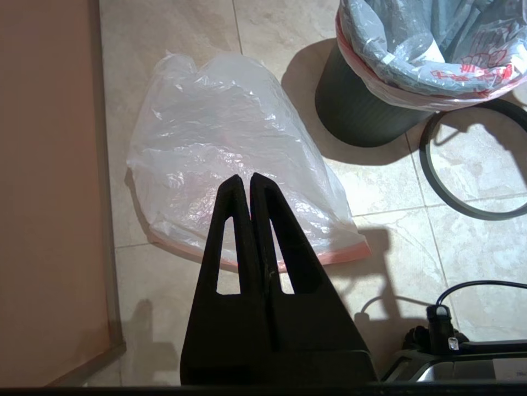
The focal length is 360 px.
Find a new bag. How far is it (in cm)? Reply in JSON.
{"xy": [220, 138], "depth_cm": 56.1}
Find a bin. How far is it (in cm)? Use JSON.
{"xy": [352, 116], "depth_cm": 62.6}
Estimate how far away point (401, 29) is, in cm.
56.7
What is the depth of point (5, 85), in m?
0.372
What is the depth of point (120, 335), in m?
0.633
